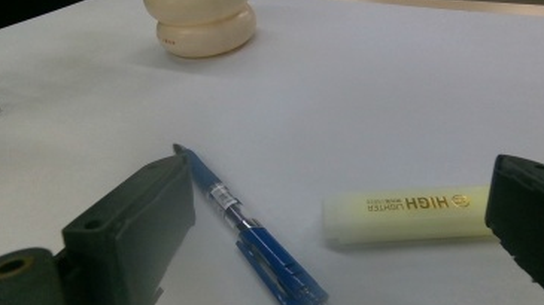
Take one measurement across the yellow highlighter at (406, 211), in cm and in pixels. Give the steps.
True span ~ 2.2 cm
Opposite edges: (405, 189), (408, 238)
Span in pixels = sqrt((408 - 405)**2 + (238 - 189)**2) = 49 px
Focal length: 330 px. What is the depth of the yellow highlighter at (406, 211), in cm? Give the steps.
Depth = focal length * true span / span in pixels = 330 * 2.2 / 49 = 14.8 cm
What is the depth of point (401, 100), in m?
0.235
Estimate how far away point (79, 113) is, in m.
0.262
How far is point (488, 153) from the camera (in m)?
0.186
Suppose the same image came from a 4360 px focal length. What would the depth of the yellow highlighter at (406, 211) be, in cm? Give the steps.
Depth = focal length * true span / span in pixels = 4360 * 2.2 / 49 = 195.8 cm
